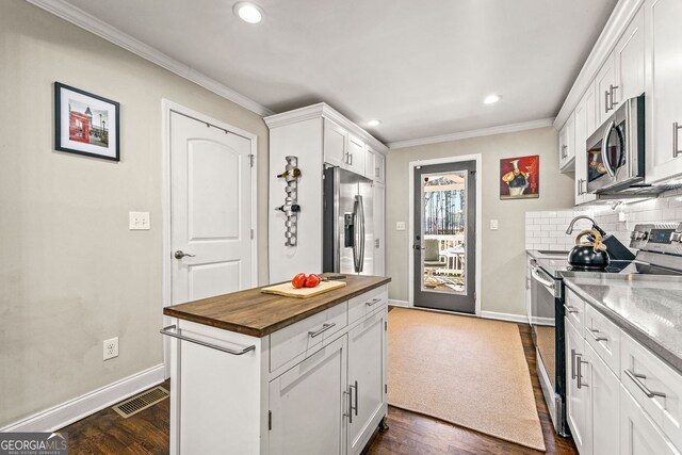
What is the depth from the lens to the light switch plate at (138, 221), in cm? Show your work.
Opposite edges: (128, 220), (150, 220)
Physical size parallel to the image plane ~ 15.3 cm
Size in pixels = 150 - 128 = 22 px
Focal length ~ 310 px
Distance = focal length * physical size / size in pixels = 310 * 15.3 / 22 = 215.6 cm
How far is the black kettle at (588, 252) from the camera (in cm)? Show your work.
Opposite edges: (589, 229), (588, 270)
Physical size parallel to the image plane ~ 24.6 cm
Size in pixels = sqrt((589 - 588)**2 + (270 - 229)**2) = 41 px
Distance = focal length * physical size / size in pixels = 310 * 24.6 / 41 = 186.0 cm
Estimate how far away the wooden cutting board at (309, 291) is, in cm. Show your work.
Opposite edges: (261, 290), (346, 285)
Physical size parallel to the image plane ~ 39.2 cm
Size in pixels = sqrt((346 - 261)**2 + (290 - 285)**2) = 85 px
Distance = focal length * physical size / size in pixels = 310 * 39.2 / 85 = 143.0 cm
